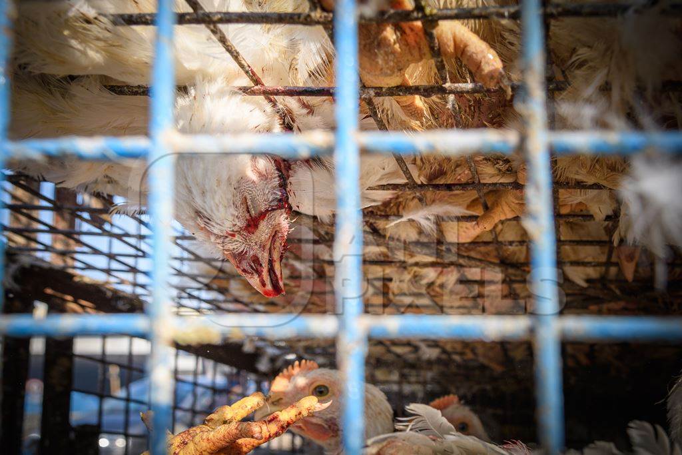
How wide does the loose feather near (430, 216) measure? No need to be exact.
~17 millimetres
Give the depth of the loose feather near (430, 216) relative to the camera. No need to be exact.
~406 millimetres
